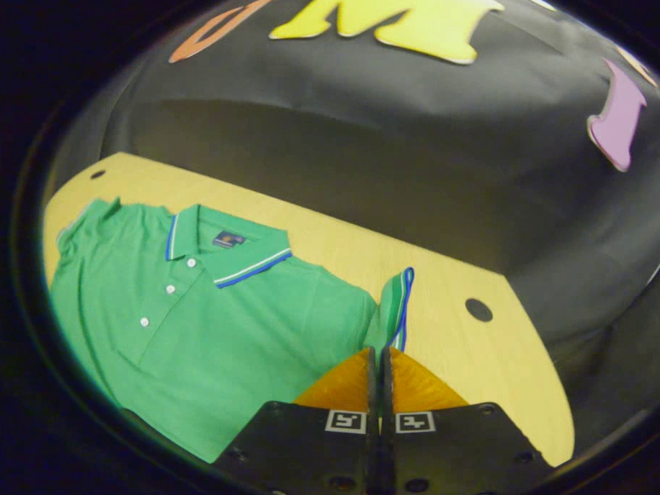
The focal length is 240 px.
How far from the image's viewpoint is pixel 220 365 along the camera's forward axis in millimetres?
151

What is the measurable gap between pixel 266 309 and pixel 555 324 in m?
0.603

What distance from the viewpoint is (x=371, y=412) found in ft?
0.222

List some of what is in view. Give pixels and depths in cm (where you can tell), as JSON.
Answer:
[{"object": "shirt", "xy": [209, 331], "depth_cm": 17.5}, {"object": "sleeve", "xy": [393, 309]}]

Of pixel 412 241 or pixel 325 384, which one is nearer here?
pixel 325 384

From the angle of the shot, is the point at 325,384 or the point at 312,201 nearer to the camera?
the point at 325,384

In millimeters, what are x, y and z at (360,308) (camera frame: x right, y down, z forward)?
(31, 75, 242)

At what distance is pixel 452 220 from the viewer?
0.343 metres

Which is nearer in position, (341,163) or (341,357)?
(341,357)

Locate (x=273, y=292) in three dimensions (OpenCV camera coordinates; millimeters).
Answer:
(-61, 52, 233)

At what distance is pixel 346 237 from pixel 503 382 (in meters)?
0.332

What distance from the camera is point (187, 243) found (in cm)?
24.3

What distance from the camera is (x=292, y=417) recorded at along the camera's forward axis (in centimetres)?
6.0

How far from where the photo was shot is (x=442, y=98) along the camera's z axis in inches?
8.65

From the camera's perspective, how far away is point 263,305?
21.5 cm

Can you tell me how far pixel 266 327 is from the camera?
19.4cm

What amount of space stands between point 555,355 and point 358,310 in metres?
0.636

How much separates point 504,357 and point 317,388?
27.4 centimetres
